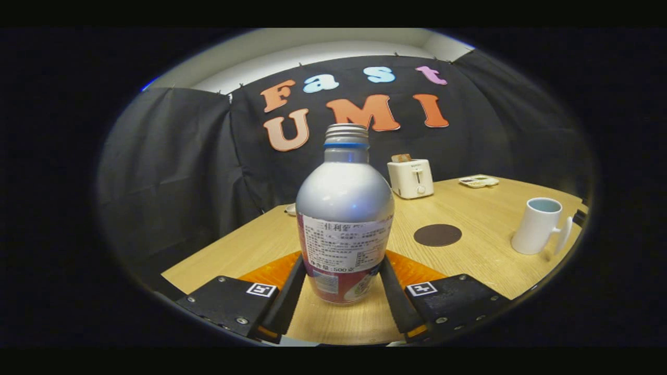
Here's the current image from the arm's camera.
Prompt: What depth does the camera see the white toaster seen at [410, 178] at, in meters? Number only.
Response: 0.571

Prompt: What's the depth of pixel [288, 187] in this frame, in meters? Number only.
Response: 1.079

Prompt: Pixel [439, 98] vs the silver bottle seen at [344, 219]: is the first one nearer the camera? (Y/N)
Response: N

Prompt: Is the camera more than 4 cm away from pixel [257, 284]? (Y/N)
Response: Y

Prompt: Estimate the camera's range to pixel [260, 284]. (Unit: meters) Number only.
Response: 0.077

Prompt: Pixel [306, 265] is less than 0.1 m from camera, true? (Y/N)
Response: N

